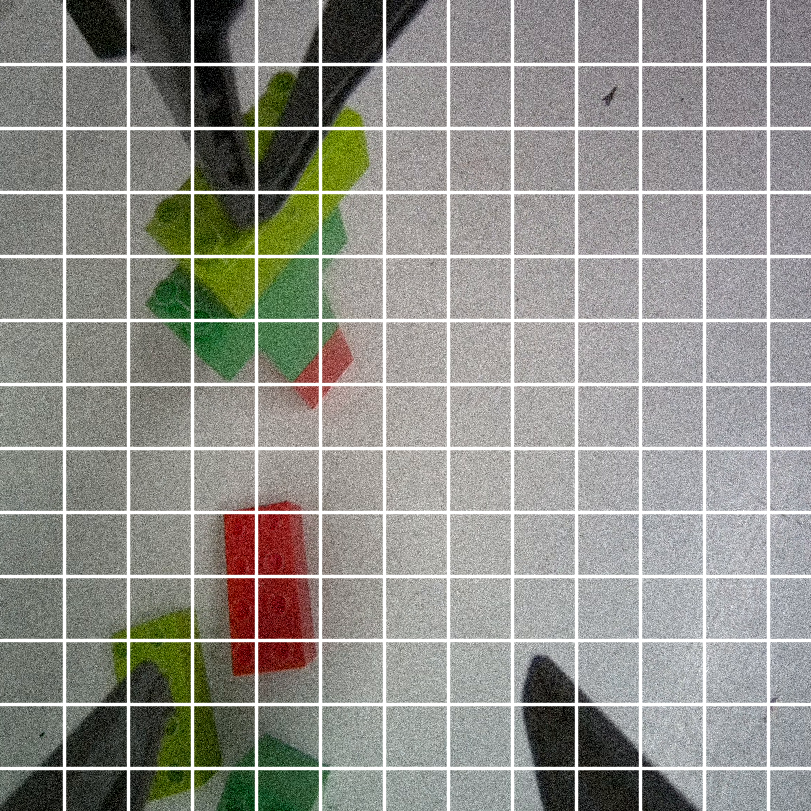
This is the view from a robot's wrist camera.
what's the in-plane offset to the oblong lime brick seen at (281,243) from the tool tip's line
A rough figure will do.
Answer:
Correction is 1 inch to the left and 3 inches up.
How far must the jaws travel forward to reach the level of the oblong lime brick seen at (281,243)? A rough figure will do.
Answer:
That'd be 3 inches.
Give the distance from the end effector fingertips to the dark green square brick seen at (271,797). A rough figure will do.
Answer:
The dark green square brick seen at (271,797) is 4 inches away.
